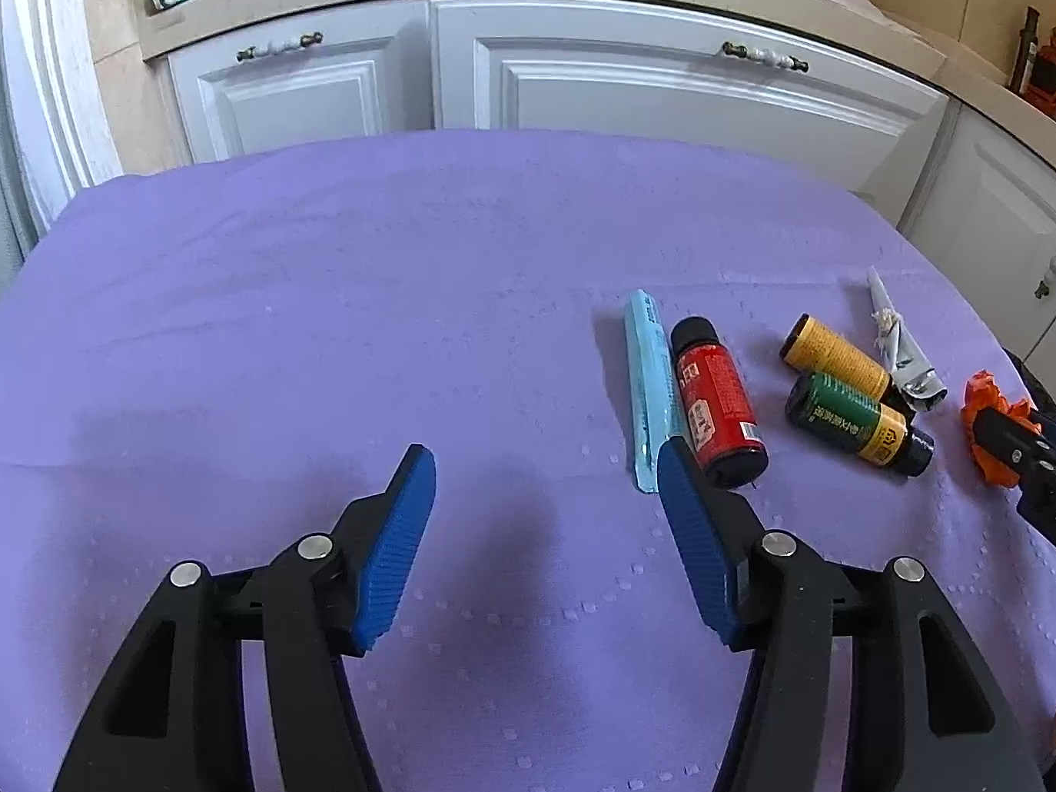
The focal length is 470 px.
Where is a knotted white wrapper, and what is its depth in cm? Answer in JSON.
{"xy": [896, 343], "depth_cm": 17.8}
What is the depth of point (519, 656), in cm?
10.9
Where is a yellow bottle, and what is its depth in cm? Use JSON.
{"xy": [834, 357], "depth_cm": 17.2}
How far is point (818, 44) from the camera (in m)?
0.44
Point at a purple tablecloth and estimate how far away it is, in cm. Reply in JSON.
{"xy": [307, 280], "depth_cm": 21.5}
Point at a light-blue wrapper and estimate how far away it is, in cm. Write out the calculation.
Location: (642, 374)
Opposite edges: (630, 392), (676, 389)
Span in the image = sqrt((676 - 630)^2 + (392 - 389)^2) = 46 px
Actual span ≈ 1.7 cm
Distance = focal length * actual span / span in the image = 470 * 1.7 / 46 = 17.4 cm
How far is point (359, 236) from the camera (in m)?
0.24
